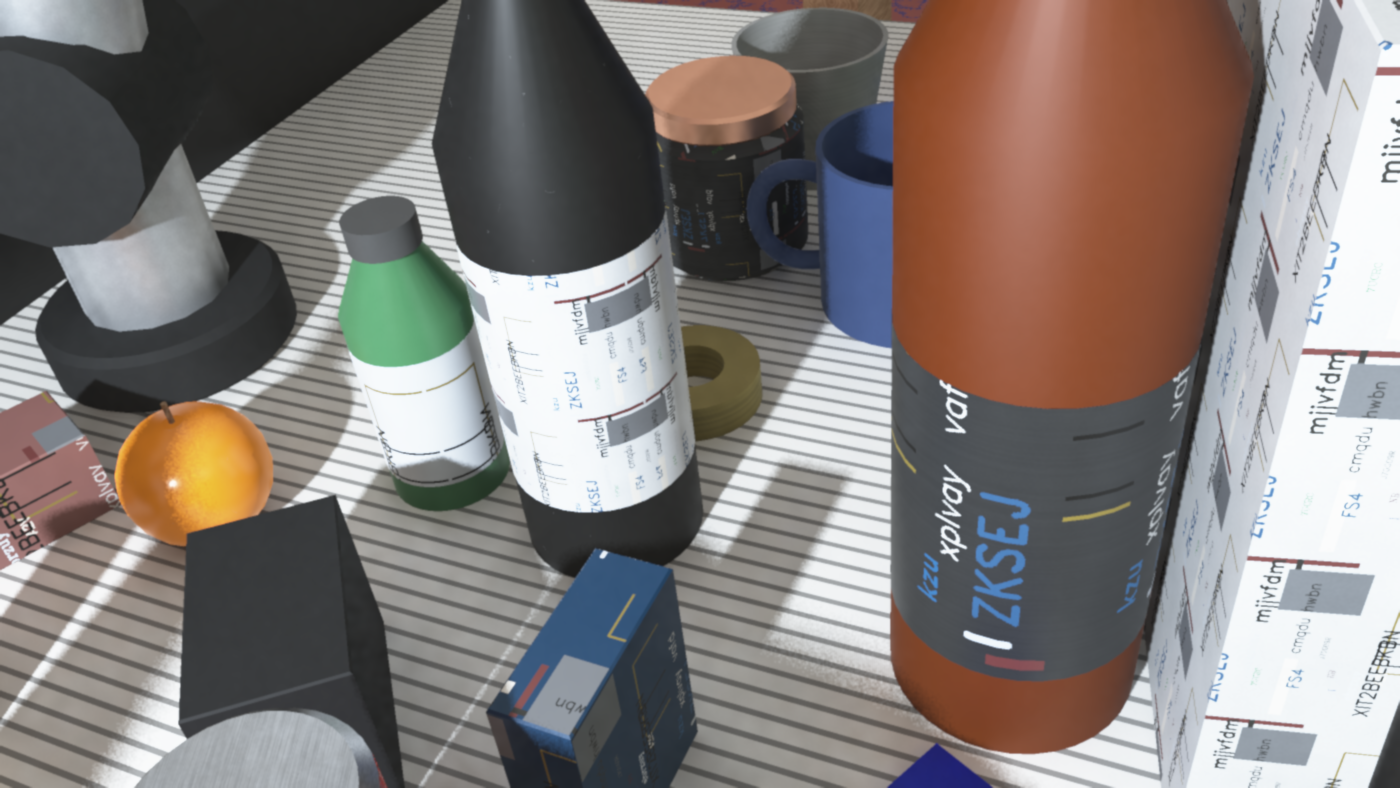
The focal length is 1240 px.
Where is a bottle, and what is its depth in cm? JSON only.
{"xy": [419, 360], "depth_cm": 49.9}
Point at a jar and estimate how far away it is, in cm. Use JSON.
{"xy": [723, 160], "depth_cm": 61.9}
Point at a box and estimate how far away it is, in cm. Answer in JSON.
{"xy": [601, 685], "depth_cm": 35.9}
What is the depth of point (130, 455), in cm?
51.6
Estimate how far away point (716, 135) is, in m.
0.614
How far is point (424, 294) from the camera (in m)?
0.492
